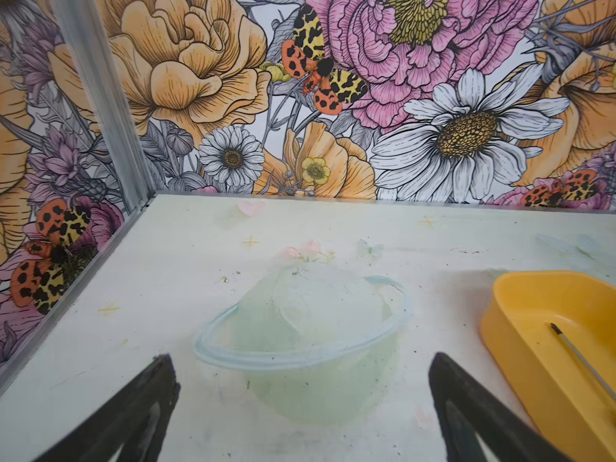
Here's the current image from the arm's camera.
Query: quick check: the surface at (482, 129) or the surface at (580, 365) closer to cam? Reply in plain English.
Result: The closer one is the surface at (580, 365).
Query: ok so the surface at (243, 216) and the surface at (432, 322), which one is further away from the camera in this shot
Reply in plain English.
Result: The surface at (243, 216) is the more distant one.
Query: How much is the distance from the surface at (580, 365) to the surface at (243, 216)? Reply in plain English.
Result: Just about 49.2 cm.
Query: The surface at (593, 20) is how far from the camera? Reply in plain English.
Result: 39.2 cm or so.
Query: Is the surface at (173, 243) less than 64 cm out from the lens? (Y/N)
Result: Y
